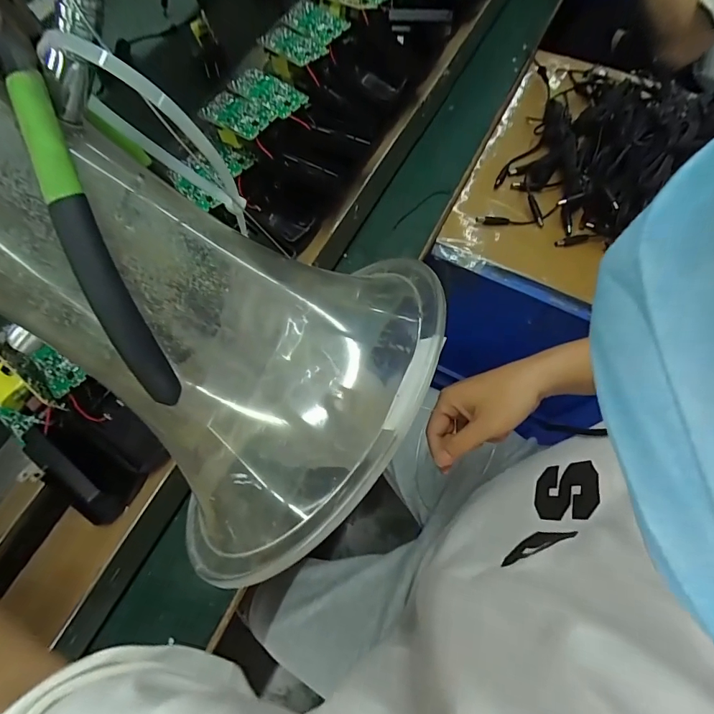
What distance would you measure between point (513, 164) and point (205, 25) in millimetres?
437

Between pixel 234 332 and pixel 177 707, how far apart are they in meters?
0.144

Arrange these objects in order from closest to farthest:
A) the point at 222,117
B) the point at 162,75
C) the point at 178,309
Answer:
1. the point at 178,309
2. the point at 222,117
3. the point at 162,75

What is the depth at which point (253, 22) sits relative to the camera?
61.3 cm

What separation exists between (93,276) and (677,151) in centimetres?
53.4

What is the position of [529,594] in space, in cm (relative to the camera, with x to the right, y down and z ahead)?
(8.7, 11.9, 20.6)

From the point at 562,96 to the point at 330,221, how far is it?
1.345 feet

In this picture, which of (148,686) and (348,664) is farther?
(348,664)

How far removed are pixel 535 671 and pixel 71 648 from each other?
0.298m

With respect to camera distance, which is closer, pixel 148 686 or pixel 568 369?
pixel 148 686

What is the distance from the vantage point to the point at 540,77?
587mm

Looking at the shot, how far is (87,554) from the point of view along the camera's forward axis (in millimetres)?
306

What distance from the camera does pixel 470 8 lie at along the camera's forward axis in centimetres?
50.7

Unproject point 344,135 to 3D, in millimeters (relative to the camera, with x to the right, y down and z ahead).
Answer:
(-12, -207, 383)

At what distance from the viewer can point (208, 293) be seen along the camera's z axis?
147mm

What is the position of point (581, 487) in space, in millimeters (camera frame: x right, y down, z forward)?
(149, 87, 272)

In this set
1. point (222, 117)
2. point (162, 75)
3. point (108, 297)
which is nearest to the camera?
point (108, 297)

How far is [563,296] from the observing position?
0.450 metres

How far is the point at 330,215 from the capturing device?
39.1 cm

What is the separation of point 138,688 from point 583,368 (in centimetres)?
37.1

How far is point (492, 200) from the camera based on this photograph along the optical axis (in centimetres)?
50.1

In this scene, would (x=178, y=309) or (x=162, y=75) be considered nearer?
(x=178, y=309)

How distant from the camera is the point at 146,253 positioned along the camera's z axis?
139 millimetres
